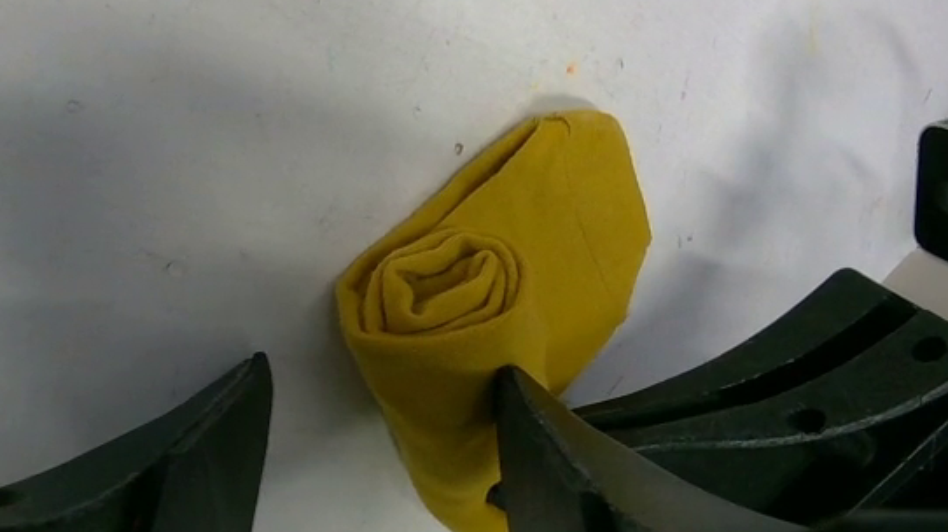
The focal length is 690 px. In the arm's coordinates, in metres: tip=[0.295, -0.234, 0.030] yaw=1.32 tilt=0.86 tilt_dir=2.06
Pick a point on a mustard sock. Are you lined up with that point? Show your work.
Mustard sock: at (515, 265)
Going straight down, the gripper lands at: (383, 378)
Error right in the image ≈ 0.034 m
Error up in the image ≈ 0.021 m
Image right, in the arm's axes = (cos(yaw), sin(yaw)) = (cos(1.32), sin(1.32)) = (0.248, 0.969)
Image up, in the arm's axes = (-sin(yaw), cos(yaw)) = (-0.969, 0.248)
Move = error right × image right + error up × image up = 0.034 × (0.248, 0.969) + 0.021 × (-0.969, 0.248) = (-0.012, 0.038) m
Target = tip + move = (0.295, -0.234) + (-0.012, 0.038) = (0.283, -0.196) m
Distance to move = √((-0.012)² + 0.038²) = 0.040 m
Lined up (within 0.02 m)? 0.040 ≥ 0.02, so no
